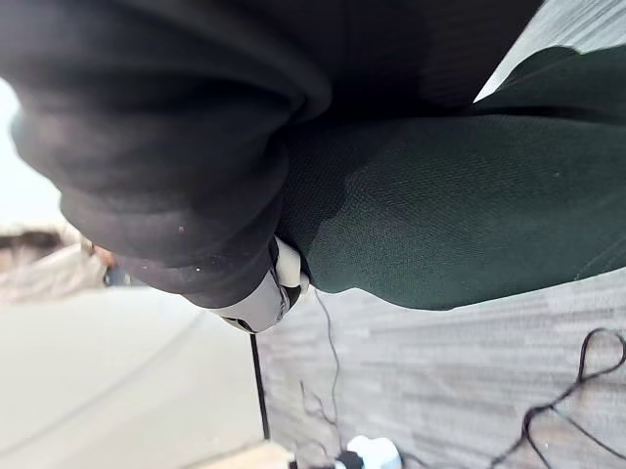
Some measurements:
### Estimate depth: the spot at (337, 392).
~122.3 centimeters

### Estimate depth: the spot at (611, 368).
~52.3 centimeters

### Estimate depth: the spot at (314, 352).
~133.6 centimeters

### Estimate depth: the spot at (417, 423).
~90.2 centimeters

### Estimate depth: the spot at (366, 15).
~6.6 centimeters

